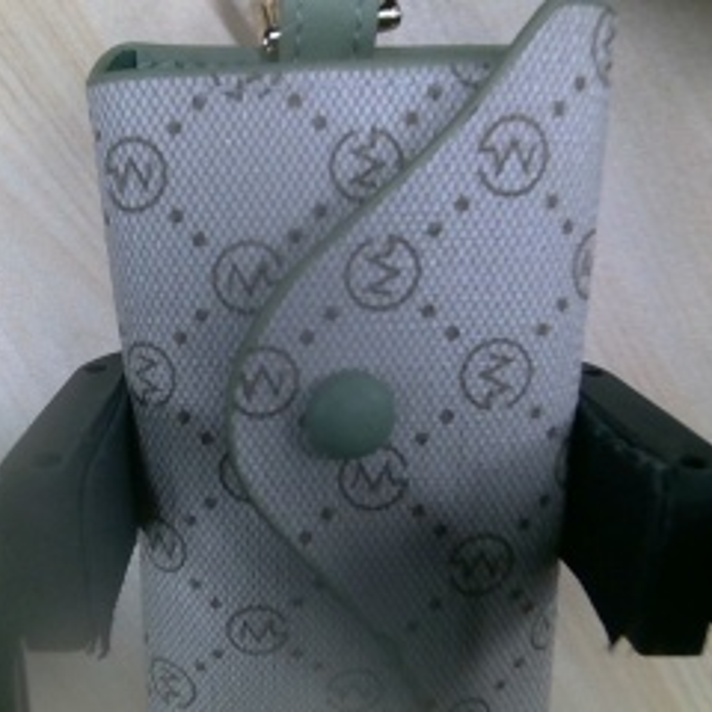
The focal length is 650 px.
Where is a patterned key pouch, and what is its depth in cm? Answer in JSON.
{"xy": [351, 185], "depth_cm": 7.0}
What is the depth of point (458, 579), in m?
0.080
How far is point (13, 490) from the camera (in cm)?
6.8
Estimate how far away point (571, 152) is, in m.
0.068
